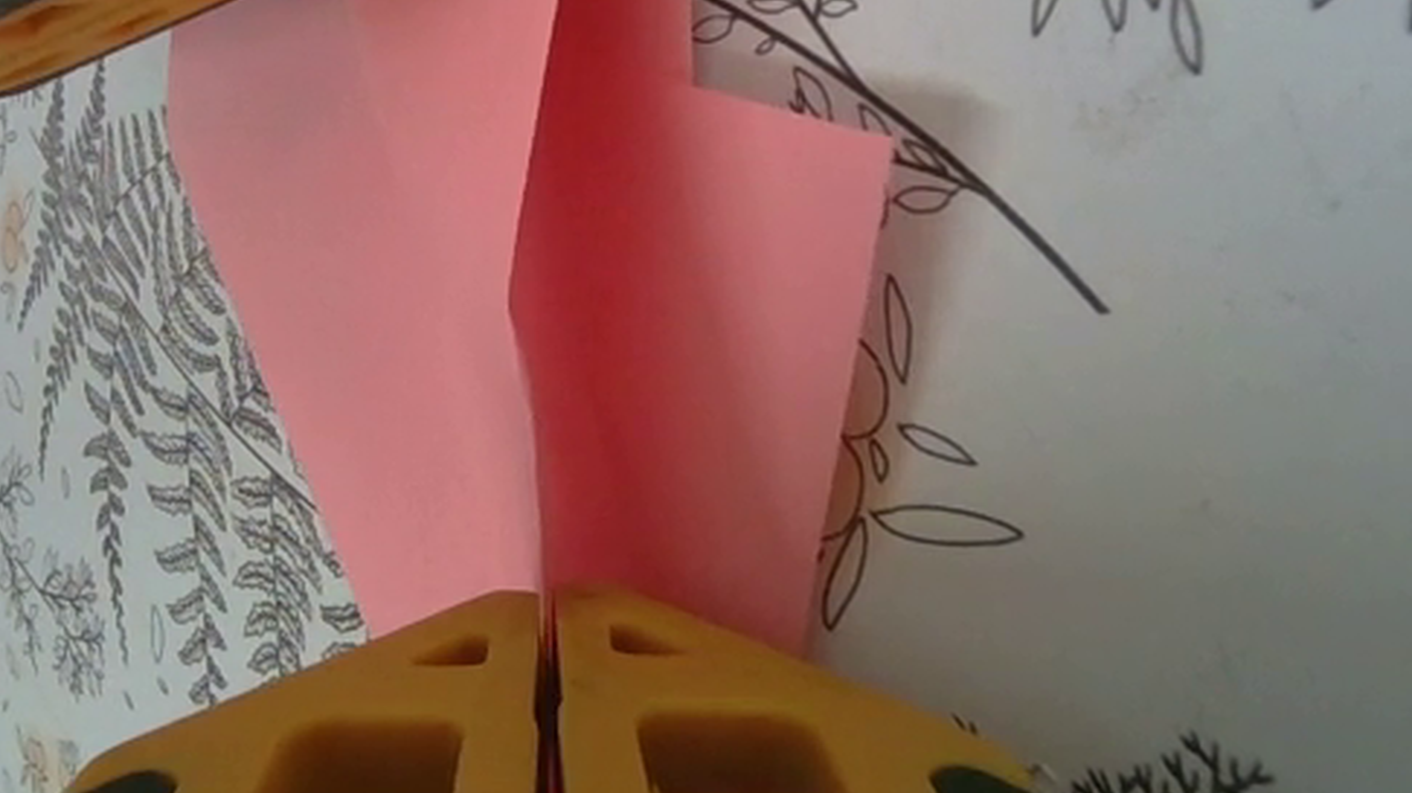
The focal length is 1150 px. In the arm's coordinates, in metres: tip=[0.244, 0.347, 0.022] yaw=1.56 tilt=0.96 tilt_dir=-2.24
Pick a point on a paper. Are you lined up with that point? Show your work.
Paper: at (550, 323)
Going straight down, the gripper lands at: (623, 624)
Error right in the picture ≈ -0.003 m
Error up in the picture ≈ 0.026 m
Picture right, in the arm's axes = (cos(yaw), sin(yaw)) = (cos(1.56), sin(1.56)) = (0.011, 1.000)
Picture up, in the arm's axes = (-sin(yaw), cos(yaw)) = (-1.000, 0.011)
Move = error right × picture right + error up × picture up = -0.003 × (0.011, 1.000) + 0.026 × (-1.000, 0.011) = (-0.026, -0.003) m
New position = tip + move = (0.244, 0.347) + (-0.026, -0.003) = (0.218, 0.344) m
Length of the move = √((-0.026)² + (-0.003)²) = 0.026 m
Lined up (within 0.02 m)? 0.026 ≥ 0.02, so no
